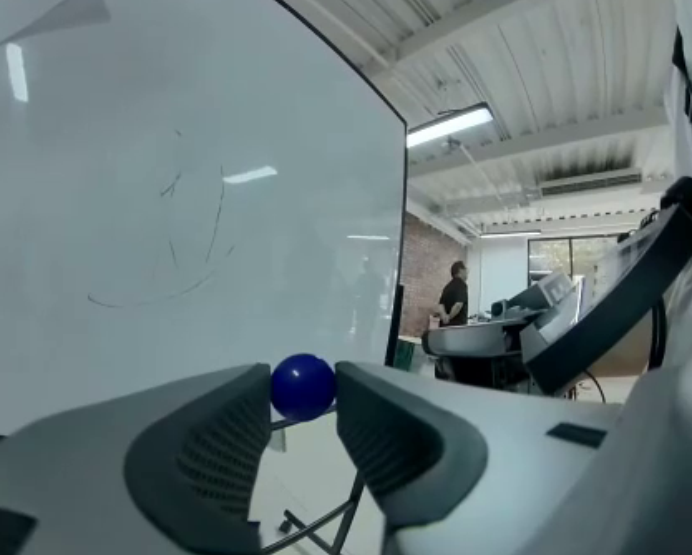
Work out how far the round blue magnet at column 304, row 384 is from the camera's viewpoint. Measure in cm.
Depth: 10.8 cm.

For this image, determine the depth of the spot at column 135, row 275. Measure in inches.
I'd say 10.4 in.

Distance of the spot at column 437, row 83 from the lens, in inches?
Roughly 77.8 in.

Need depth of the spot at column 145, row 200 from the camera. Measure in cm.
Close to 26.0 cm.

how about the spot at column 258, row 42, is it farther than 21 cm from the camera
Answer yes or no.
Yes

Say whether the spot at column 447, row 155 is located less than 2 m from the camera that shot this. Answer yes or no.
No

